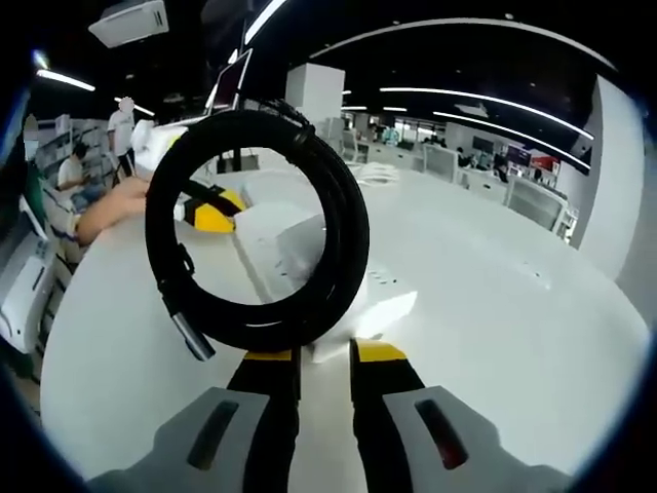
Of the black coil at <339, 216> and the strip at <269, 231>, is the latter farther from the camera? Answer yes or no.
Yes
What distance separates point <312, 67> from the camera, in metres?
From where the picture was taken, point <312, 67> is about 3.548 metres away.
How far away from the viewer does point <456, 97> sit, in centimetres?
The range from the camera to point <456, 97> is 329.8 centimetres.
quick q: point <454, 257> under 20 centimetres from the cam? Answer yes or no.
No
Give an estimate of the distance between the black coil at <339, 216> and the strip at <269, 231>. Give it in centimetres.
Measured in 3D, the distance from the black coil at <339, 216> to the strip at <269, 231> is 13.4 centimetres.
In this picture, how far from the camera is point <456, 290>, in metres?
Measured from the camera, point <456, 290> is 0.195 metres away.
